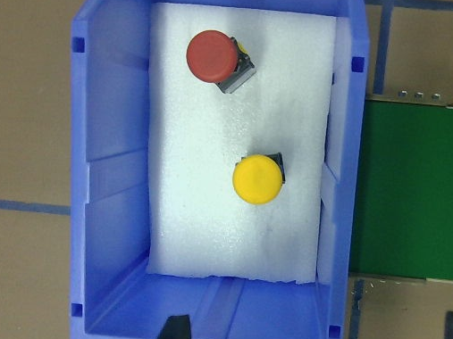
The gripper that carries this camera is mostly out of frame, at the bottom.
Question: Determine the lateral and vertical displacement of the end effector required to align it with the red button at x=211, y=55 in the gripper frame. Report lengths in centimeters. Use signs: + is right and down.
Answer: -6.6, -12.8

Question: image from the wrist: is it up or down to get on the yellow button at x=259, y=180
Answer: up

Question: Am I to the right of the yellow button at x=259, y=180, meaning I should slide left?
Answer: Yes.

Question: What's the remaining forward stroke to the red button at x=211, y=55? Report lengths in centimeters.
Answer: 16.2

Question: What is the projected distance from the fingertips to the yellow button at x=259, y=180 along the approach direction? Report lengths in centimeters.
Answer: 16.2

